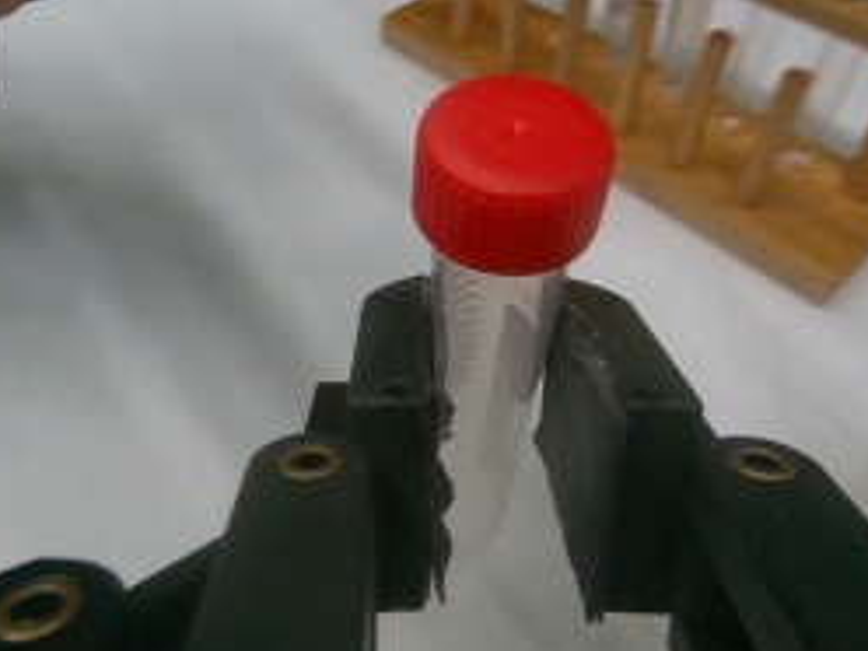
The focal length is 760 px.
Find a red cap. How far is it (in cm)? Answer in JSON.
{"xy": [516, 152], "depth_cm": 6.3}
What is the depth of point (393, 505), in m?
0.077
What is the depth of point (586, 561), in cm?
8.5
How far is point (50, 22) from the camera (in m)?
0.395
